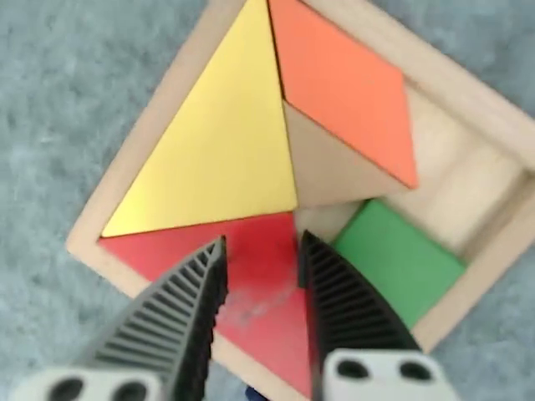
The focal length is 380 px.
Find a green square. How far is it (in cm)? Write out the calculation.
Position in the image: (393, 259)
Opposite edges: (352, 218), (440, 299)
Span in the image = √((440 - 352)² + (299 - 218)²) = 120 px
Physical span ≈ 3.6 cm
Depth = focal length · physical span / span in the image = 380 · 3.6 / 120 = 11.4 cm
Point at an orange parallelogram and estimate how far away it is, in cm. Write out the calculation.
Position in the image: (343, 93)
Opposite edges: (321, 123), (371, 51)
Span in the image = √((371 - 321)² + (123 - 51)²) = 88 px
Physical span ≈ 2.3 cm
Depth = focal length · physical span / span in the image = 380 · 2.3 / 88 = 9.9 cm
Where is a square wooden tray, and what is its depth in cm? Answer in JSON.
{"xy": [473, 88], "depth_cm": 10.3}
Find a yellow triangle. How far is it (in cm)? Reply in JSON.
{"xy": [216, 149], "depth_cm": 11.2}
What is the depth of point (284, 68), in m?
0.10
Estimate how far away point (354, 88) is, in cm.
10.5
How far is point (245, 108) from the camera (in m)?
0.11
